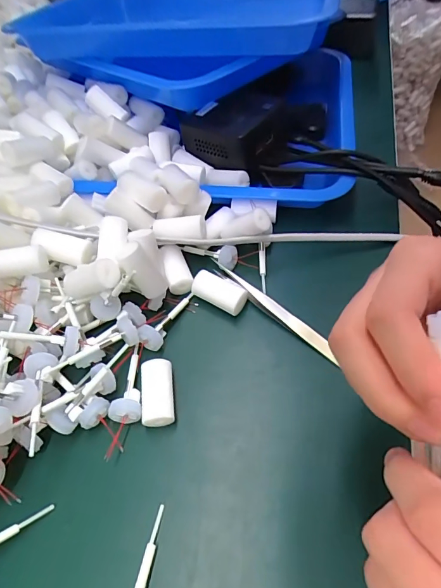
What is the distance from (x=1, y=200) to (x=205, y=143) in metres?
0.177

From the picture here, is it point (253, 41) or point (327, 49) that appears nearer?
point (253, 41)

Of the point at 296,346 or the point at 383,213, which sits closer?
the point at 296,346

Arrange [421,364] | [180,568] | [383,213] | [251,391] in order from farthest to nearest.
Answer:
1. [383,213]
2. [251,391]
3. [180,568]
4. [421,364]

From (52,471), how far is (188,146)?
296 mm

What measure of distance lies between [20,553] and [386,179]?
14.32 inches

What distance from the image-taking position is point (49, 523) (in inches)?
9.17

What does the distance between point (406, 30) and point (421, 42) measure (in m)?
0.077

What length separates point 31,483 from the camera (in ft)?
0.795

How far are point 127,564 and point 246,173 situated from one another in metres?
0.297

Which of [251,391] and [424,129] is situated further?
[424,129]

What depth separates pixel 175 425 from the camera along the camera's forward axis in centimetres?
25.8

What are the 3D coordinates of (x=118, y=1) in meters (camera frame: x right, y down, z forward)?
(-0.135, -0.386, 0.522)

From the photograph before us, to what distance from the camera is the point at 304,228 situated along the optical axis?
370 mm

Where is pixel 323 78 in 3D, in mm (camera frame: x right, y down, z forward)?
(123, -256, 472)

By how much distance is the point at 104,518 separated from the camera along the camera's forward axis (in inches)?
9.23

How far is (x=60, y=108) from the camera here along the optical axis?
15.49 inches

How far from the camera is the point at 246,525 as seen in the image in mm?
224

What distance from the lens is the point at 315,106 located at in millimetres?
432

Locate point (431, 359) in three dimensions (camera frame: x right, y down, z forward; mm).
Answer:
(68, 21, 128)

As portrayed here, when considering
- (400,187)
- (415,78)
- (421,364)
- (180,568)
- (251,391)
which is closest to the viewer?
(421,364)

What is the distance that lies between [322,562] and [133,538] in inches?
4.18

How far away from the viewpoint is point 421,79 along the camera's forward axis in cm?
147.5
